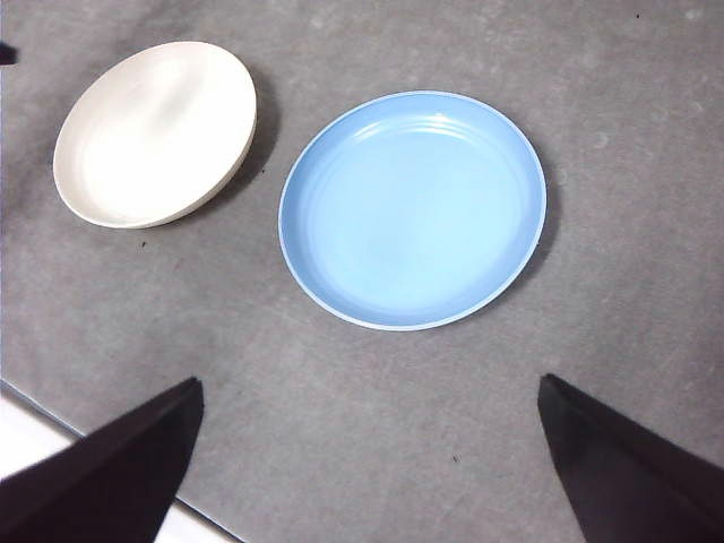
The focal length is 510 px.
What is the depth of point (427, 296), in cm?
37.0
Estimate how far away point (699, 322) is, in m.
0.329
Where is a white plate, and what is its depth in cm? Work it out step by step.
Pixel: (153, 129)
Endpoints: (65, 202), (248, 71)
Size in pixels = √((248 - 65)² + (202 - 71)²) = 225 px
Real size ≈ 20.1 cm
Distance = focal length · real size / size in pixels = 510 · 20.1 / 225 = 45.6 cm
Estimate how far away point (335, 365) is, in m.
0.371
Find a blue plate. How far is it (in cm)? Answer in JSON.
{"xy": [413, 208], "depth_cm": 40.0}
